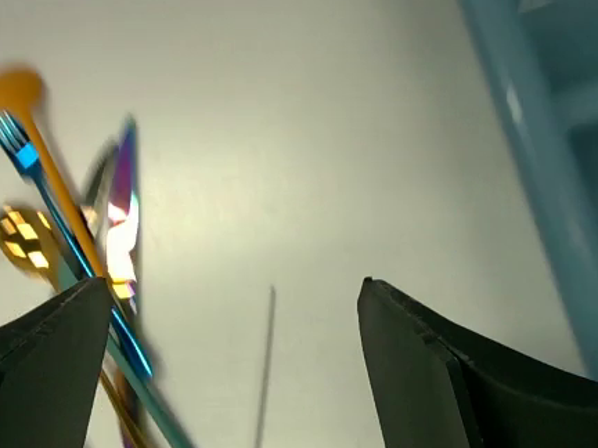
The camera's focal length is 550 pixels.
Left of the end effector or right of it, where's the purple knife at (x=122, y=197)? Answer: left
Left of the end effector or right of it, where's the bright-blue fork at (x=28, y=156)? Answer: left
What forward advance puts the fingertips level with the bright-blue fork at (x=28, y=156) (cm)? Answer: about 18.1 cm
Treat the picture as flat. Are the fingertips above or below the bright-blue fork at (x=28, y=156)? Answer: below
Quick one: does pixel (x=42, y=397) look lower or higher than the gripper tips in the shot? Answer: lower
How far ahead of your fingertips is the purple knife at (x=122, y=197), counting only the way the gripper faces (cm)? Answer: about 15.3 cm
